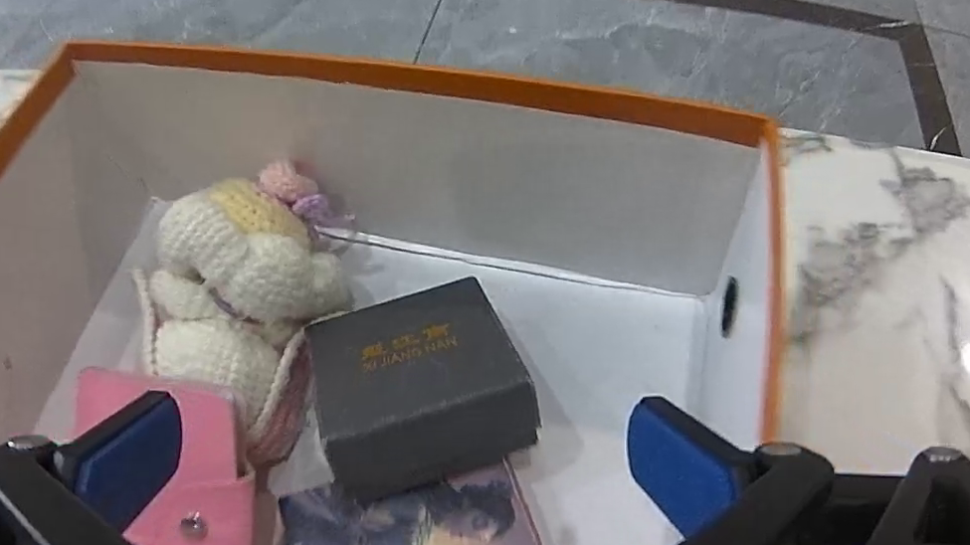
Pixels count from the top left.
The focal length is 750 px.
Which way must the cream crocheted doll move to be centred horizontally in the photo, right or left? right
quick one: does the cream crocheted doll move right or left to get to the orange-rimmed white cardboard box at <420, 77>? right
As seen in the frame, should the dark grey square gift box at <420, 381> be carried up or down to reach the orange-rimmed white cardboard box at <420, 77>? up
where is the cream crocheted doll at <247, 270> relative to the dark grey square gift box at <420, 381> in camera left/right, up/down, forward/back terms? left 6.5 centimetres, up 3.6 centimetres and forward 2.5 centimetres
Measured from the printed card, is the dark grey square gift box at <420, 381> up or down in the camera frame? up
which direction does the cream crocheted doll need to be dragged to reach the printed card, right or left? right
